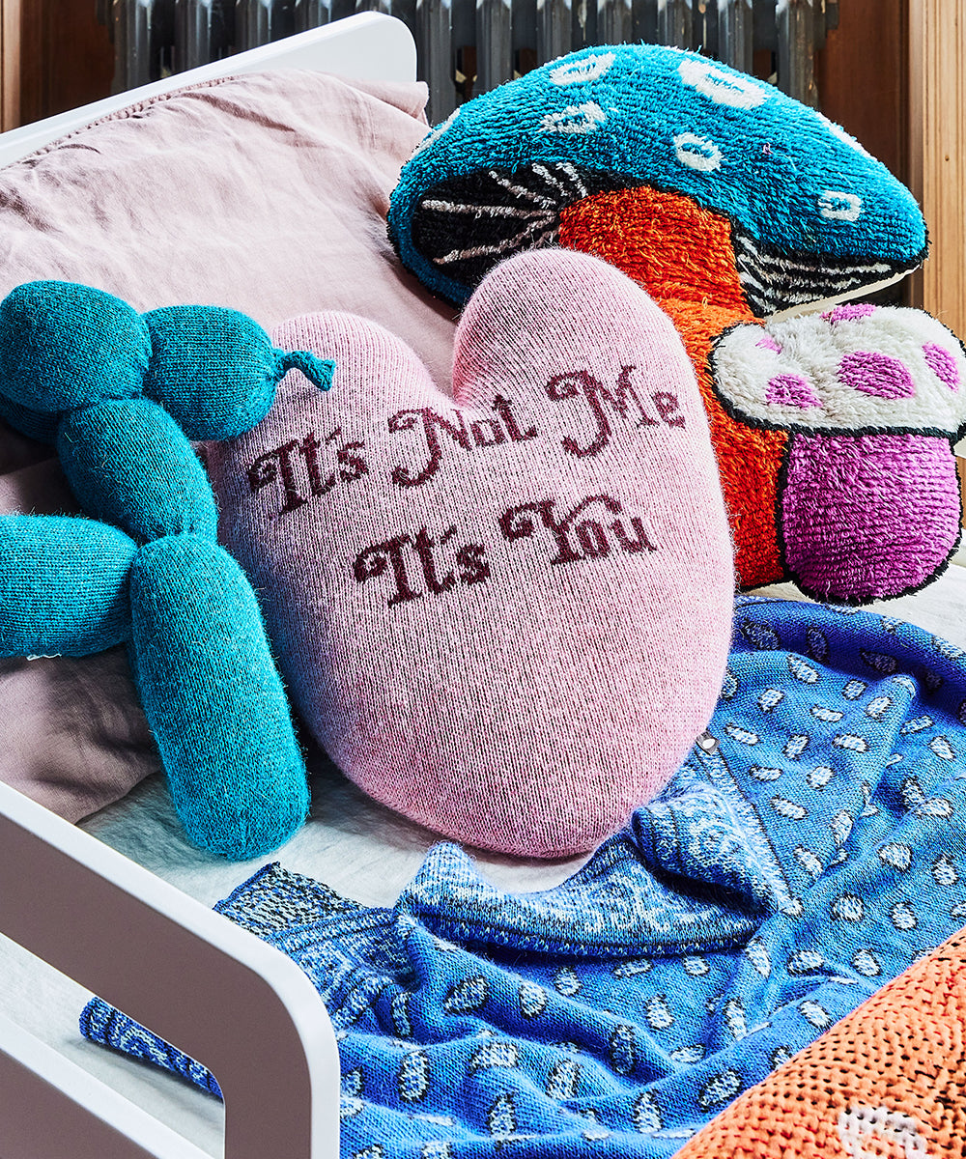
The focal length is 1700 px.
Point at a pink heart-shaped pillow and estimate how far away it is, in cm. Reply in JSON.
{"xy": [493, 555], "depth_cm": 112.1}
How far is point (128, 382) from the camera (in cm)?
112.9
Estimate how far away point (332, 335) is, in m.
1.229
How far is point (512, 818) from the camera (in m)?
1.109
